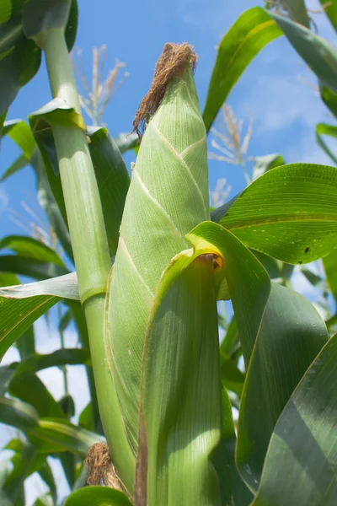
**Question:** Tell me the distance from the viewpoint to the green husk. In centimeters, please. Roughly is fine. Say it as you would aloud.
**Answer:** fifty-two centimetres

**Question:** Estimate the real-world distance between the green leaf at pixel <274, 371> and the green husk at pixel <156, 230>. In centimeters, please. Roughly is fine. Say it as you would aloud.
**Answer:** eleven centimetres

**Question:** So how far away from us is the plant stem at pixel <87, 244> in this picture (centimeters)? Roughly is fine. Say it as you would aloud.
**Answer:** fifty-seven centimetres

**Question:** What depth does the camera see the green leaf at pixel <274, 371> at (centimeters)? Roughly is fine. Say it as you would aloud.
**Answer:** forty-nine centimetres

